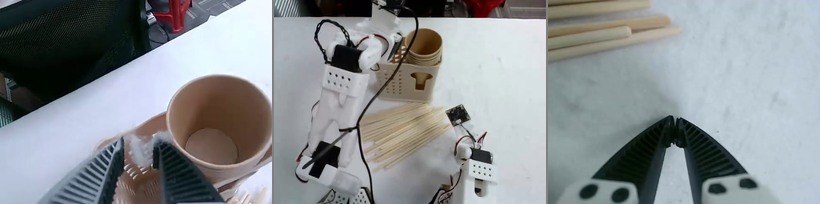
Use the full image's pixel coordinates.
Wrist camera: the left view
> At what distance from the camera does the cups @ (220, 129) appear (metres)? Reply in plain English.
The depth of the cups @ (220, 129) is 0.234 m.
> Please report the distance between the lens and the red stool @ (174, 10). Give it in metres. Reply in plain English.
Measured from the camera, the red stool @ (174, 10) is 1.341 m away.
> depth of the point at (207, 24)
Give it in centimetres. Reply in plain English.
The camera is separated from the point at (207, 24) by 46.0 cm.
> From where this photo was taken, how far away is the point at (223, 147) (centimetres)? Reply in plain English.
The point at (223, 147) appears at a camera distance of 22.4 cm.
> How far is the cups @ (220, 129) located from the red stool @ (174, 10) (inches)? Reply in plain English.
In the real scene, the cups @ (220, 129) and the red stool @ (174, 10) are separated by 50.0 in, point to point.
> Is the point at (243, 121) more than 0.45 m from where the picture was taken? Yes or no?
No.
